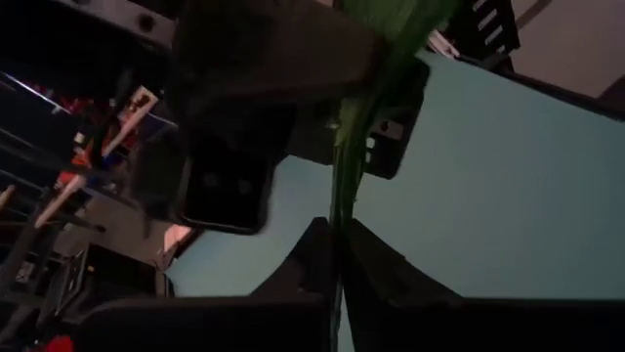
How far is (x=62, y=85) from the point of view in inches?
4.33

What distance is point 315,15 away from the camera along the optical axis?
78 mm

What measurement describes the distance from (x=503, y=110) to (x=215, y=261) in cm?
59.3

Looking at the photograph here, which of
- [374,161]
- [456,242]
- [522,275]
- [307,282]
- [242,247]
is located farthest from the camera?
[242,247]

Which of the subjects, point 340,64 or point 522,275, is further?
point 522,275

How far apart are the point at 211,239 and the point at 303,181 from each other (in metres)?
0.272

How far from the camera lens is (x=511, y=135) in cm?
41.2

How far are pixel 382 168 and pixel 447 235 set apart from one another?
0.847 ft

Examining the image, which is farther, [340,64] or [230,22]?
[230,22]

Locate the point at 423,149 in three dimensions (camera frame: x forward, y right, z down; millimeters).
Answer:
(490, 168, -46)

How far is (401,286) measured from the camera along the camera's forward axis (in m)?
0.062

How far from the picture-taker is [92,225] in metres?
4.483

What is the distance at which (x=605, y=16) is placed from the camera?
4.503 ft

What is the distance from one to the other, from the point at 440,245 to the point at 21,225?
4.980 metres

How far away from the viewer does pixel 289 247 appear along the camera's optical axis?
0.555 metres

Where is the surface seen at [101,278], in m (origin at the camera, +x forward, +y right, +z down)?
(2.341, -1.597, 0.741)

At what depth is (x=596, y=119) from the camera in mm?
359

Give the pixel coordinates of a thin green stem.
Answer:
(344, 196)
